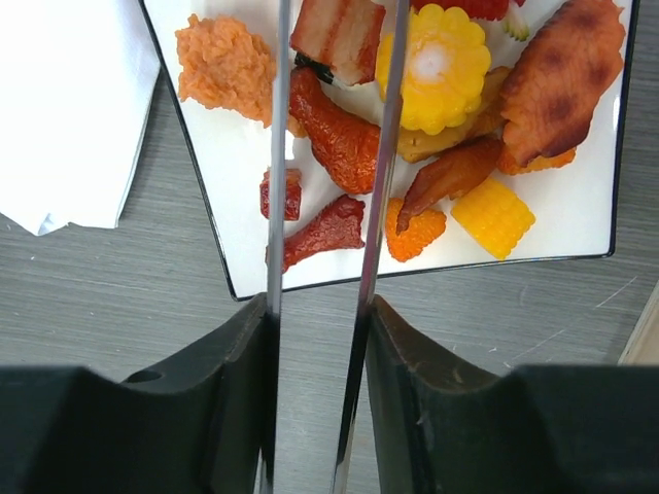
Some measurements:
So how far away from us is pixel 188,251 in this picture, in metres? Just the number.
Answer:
0.263
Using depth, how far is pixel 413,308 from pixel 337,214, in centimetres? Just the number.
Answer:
9.5
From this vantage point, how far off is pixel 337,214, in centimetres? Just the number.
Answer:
21.1
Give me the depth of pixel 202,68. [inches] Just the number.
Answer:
6.8
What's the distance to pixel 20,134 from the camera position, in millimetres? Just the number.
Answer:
221
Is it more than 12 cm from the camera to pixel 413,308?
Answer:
yep
